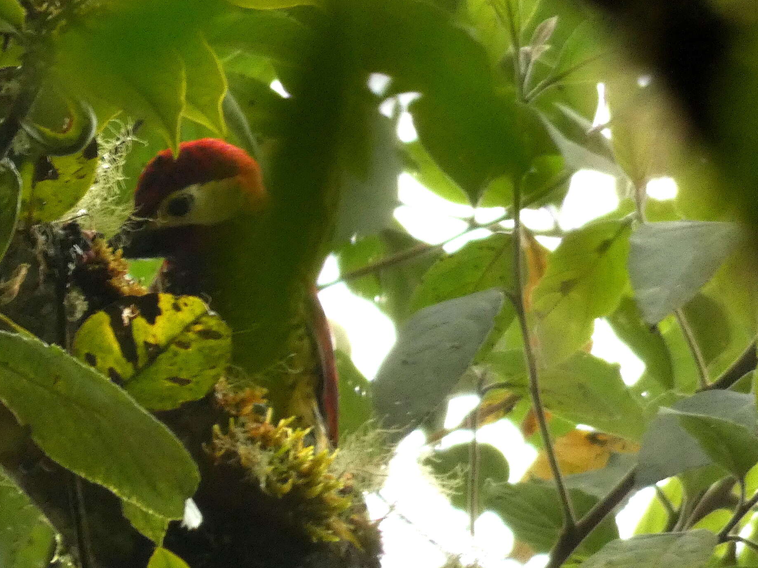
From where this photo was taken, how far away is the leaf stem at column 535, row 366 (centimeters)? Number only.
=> 56.9
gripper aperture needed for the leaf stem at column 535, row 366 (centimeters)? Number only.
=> 0.5
